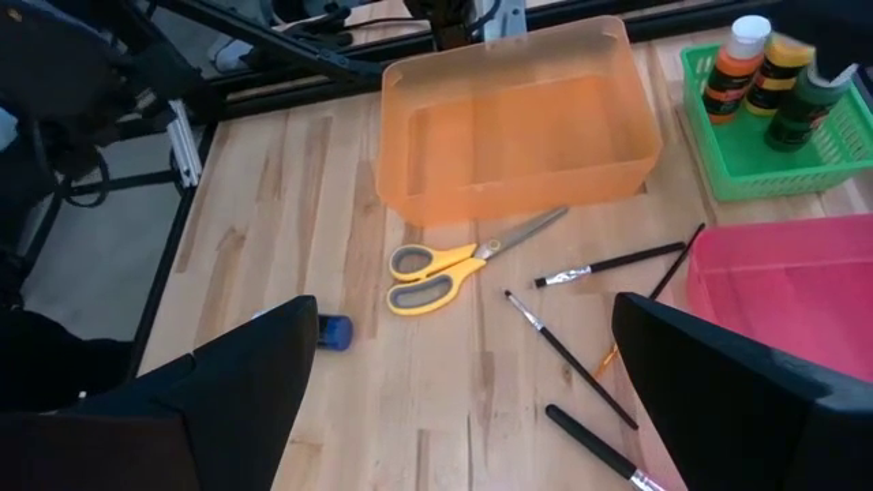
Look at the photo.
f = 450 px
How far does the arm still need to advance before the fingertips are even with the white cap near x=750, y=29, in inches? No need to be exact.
12 inches
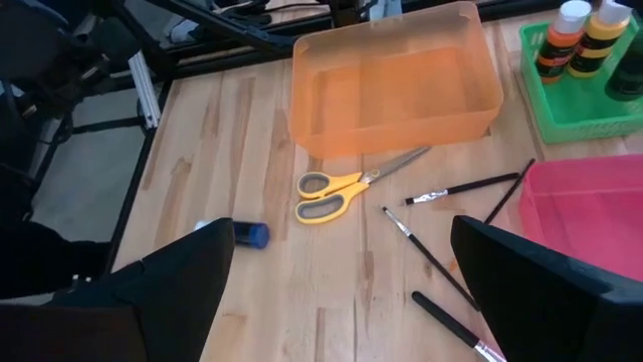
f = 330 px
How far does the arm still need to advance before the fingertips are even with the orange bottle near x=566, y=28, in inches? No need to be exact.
11 inches
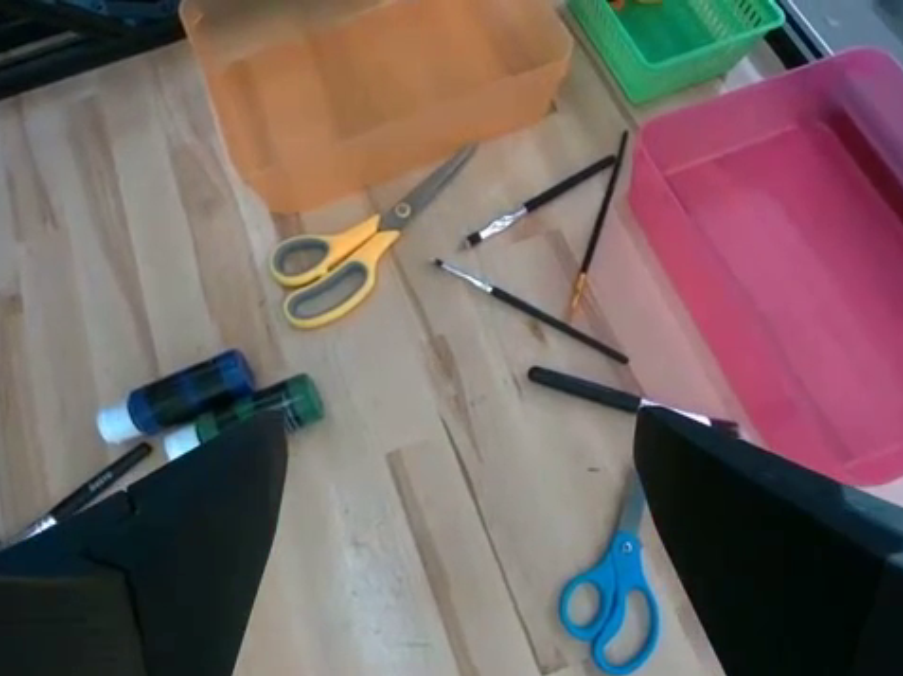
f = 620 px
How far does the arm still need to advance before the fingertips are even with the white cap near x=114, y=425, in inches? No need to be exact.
10 inches
